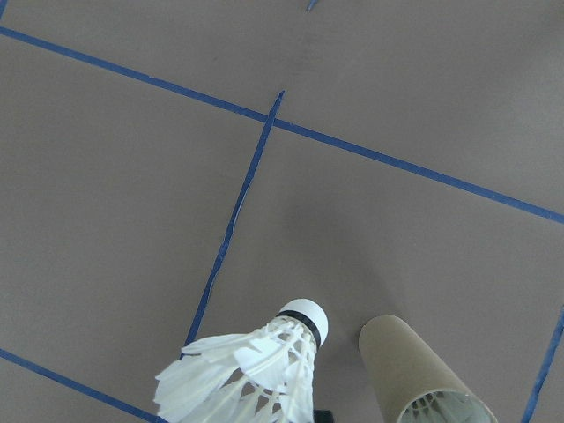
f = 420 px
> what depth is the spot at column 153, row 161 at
52.5 cm
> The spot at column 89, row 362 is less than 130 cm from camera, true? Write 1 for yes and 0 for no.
1
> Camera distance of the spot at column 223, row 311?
50.7 cm
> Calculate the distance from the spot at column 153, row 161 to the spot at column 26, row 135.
17.8 cm
